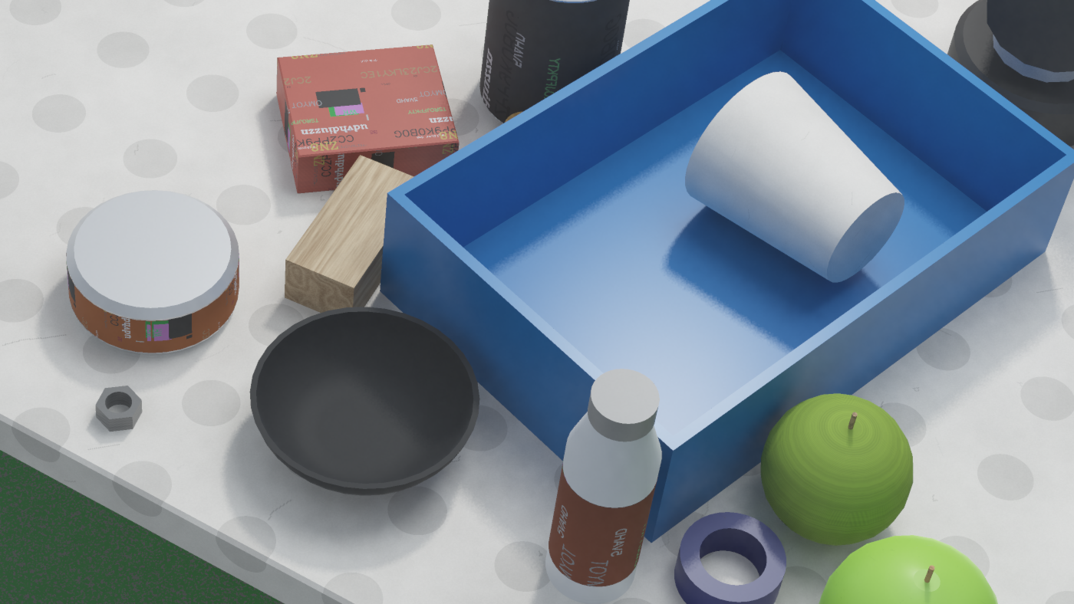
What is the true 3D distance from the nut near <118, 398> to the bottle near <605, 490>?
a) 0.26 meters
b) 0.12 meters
a
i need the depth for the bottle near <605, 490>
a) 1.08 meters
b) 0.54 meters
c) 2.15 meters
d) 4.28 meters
a
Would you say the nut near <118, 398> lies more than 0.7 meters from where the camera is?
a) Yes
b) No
a
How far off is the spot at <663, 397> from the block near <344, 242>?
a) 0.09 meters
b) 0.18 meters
b
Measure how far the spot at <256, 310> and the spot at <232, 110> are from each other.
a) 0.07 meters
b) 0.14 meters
b
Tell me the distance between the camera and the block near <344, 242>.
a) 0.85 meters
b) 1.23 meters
b
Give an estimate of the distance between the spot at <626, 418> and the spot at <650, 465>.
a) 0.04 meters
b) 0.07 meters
a
